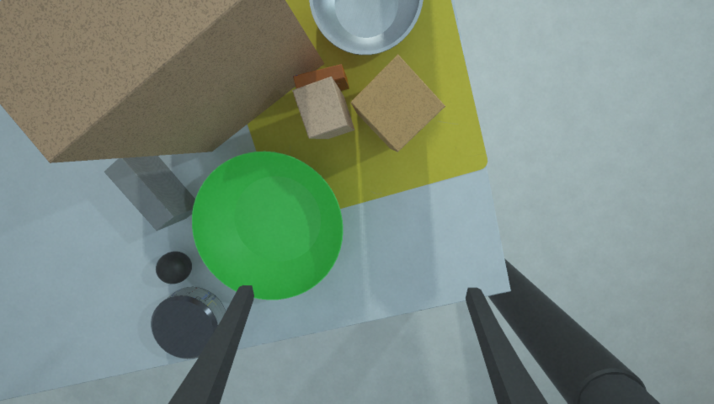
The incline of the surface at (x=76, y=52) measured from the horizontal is 0°.
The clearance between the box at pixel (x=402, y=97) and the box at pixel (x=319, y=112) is 0.8 centimetres.
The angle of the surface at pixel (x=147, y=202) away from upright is 90°.
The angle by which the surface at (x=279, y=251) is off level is 0°.
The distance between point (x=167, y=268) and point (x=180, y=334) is 8.6 centimetres.
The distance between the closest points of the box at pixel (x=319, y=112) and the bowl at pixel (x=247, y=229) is 3.2 centimetres.
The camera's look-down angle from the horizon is 80°.
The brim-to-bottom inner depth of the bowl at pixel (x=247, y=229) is 4.4 centimetres.
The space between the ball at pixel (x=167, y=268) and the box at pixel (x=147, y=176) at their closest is 3.9 centimetres.
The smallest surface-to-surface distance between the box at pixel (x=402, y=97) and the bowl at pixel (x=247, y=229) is 7.4 centimetres.
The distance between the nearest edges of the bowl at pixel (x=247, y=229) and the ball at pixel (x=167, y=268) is 3.9 centimetres.
